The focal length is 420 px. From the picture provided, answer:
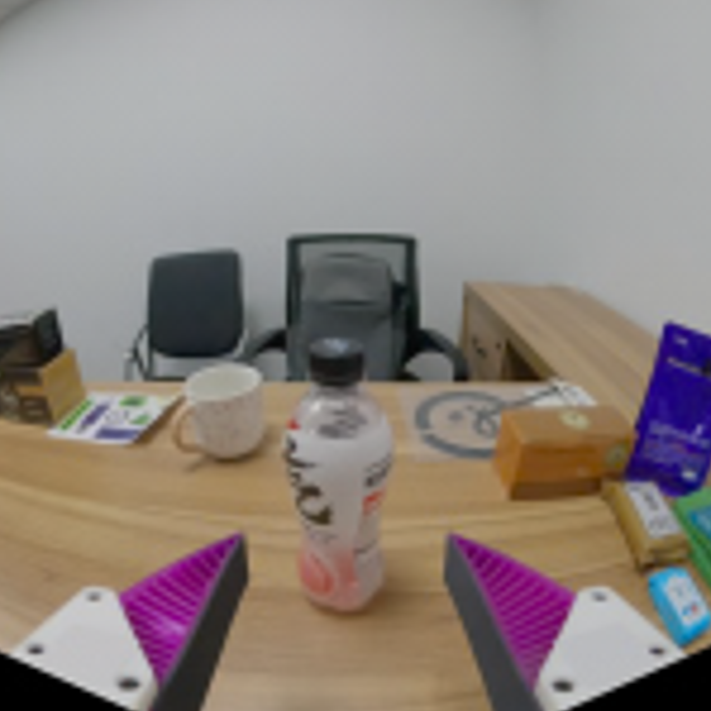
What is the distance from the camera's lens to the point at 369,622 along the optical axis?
0.892 ft

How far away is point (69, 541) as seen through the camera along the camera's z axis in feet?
1.035

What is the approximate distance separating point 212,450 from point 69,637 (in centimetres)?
40.0

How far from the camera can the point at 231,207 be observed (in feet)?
5.189

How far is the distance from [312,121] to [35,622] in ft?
5.604

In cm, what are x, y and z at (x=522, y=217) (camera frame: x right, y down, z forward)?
(70.7, -59.7, 160.9)

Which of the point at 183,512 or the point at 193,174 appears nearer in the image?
the point at 183,512

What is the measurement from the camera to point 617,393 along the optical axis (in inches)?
24.48

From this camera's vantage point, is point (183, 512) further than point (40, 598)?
Yes

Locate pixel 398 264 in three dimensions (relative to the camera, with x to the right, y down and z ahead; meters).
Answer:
(0.139, -0.294, 1.325)

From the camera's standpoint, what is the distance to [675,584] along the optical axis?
23.9 centimetres

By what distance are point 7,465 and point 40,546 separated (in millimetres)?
201

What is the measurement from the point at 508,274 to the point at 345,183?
0.778m

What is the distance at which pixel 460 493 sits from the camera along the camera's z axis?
0.413 metres

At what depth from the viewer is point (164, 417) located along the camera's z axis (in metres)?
0.546

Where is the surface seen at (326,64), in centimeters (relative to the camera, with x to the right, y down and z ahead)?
(-10.8, -117.9, 137.3)

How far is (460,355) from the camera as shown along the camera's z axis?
1.130 meters

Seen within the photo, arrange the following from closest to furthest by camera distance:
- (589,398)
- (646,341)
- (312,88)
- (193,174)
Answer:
(589,398)
(646,341)
(312,88)
(193,174)

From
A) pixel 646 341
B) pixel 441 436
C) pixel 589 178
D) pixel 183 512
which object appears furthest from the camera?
pixel 589 178

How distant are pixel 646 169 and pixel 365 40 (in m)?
1.171

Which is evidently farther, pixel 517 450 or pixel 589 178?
pixel 589 178

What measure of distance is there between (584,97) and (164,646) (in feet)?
5.646

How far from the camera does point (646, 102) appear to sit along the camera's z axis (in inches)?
31.38
